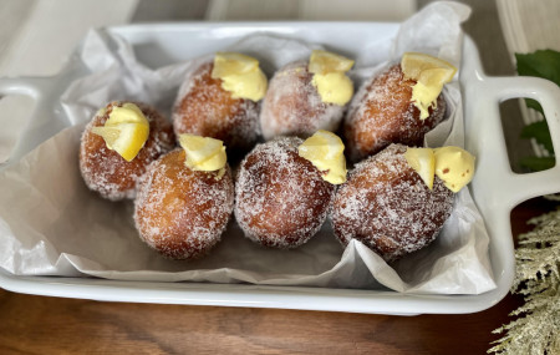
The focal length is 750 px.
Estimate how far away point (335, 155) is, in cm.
47.6
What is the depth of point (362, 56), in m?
0.581
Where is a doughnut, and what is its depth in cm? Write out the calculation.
Pixel: (390, 206)
Edges: (332, 203), (452, 208)
Size in pixels = sqrt((452 - 332)^2 + (208 - 203)^2) = 120 px
True size: about 7.5 cm
Depth = focal length * true size / size in pixels = 750 * 7.5 / 120 = 46.9 cm
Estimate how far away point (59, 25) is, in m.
0.689
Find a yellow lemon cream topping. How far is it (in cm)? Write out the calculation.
Pixel: (442, 166)
Edges: (405, 157), (473, 172)
Size in pixels = sqrt((473 - 405)^2 + (172 - 157)^2) = 70 px
True size: about 4.3 cm
Depth = focal length * true size / size in pixels = 750 * 4.3 / 70 = 46.1 cm
